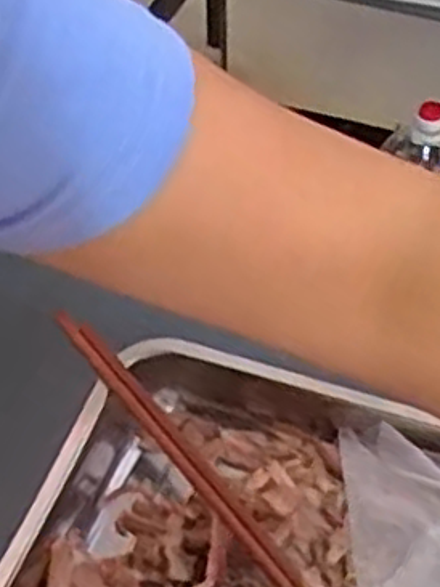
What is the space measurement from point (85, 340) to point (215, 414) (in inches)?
3.89

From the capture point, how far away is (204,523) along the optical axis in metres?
0.569

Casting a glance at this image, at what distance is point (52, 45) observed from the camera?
0.810ft

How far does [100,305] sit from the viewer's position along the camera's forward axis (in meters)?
0.774

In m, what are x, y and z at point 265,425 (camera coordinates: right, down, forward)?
(0.030, 0.087, 0.620)

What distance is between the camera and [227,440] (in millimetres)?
619

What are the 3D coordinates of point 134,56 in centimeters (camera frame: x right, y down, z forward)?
(-2.4, -6.6, 26.2)

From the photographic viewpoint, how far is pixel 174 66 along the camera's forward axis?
27.0 centimetres

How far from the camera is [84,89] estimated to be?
25.3 centimetres

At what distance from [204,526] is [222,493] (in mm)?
28

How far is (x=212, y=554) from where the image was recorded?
0.551m

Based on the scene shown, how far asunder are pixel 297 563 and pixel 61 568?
137mm

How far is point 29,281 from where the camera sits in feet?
2.548

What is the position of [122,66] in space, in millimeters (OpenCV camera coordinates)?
(-27, -62, 260)

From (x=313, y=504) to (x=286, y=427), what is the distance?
0.210 ft

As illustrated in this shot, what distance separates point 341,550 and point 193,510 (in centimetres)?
9.8

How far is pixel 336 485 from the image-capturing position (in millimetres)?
583

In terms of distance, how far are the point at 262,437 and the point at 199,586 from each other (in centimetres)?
11.3
